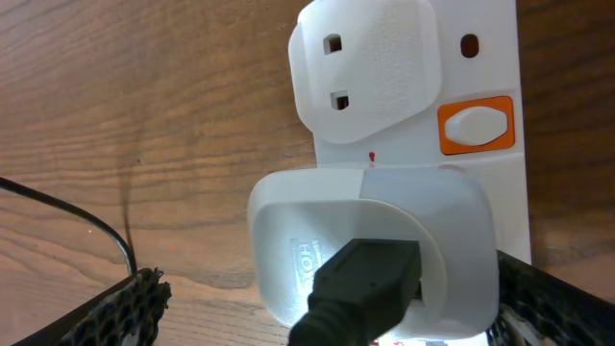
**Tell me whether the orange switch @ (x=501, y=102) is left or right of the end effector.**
right

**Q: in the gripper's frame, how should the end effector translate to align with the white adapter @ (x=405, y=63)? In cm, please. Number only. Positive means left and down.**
-3.0, -6.2

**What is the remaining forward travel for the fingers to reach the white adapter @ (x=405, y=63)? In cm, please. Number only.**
2.6

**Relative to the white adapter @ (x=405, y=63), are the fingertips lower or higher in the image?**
lower

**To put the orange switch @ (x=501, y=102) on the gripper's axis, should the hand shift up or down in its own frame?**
up

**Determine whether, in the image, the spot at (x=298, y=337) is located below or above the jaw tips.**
below

